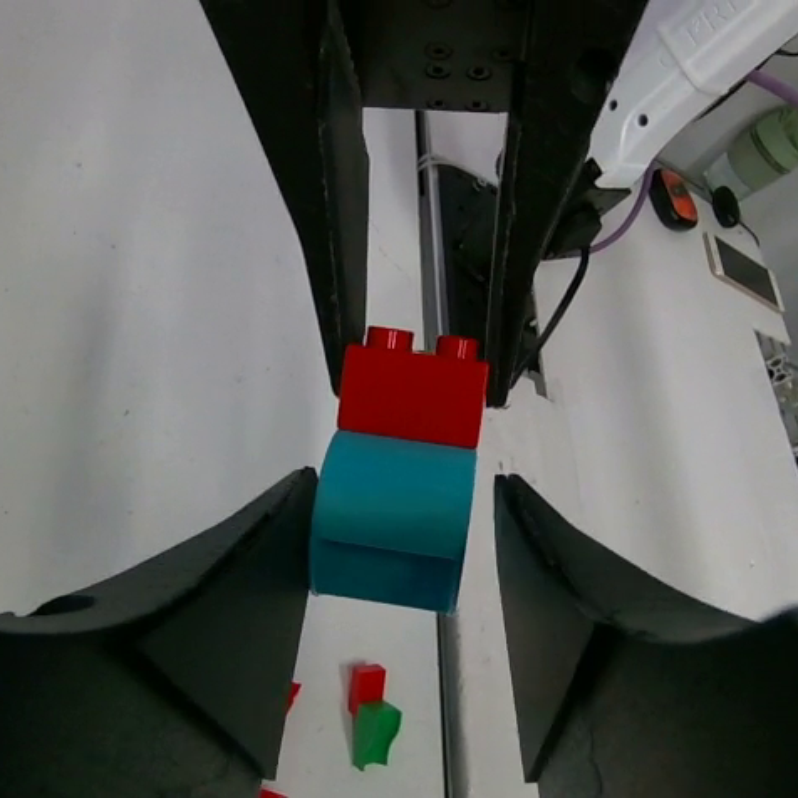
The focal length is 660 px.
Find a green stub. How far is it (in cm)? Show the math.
Location: (378, 721)
Opposite edges: (376, 764), (378, 704)
Span in pixels = √((378 − 376)² + (764 − 704)²) = 60 px
True span ≈ 3.1 cm
Depth = focal length × true span ÷ span in pixels = 660 × 3.1 ÷ 60 = 34.1 cm
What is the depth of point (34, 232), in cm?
36.2
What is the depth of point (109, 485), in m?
0.331
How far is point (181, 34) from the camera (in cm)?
48.6
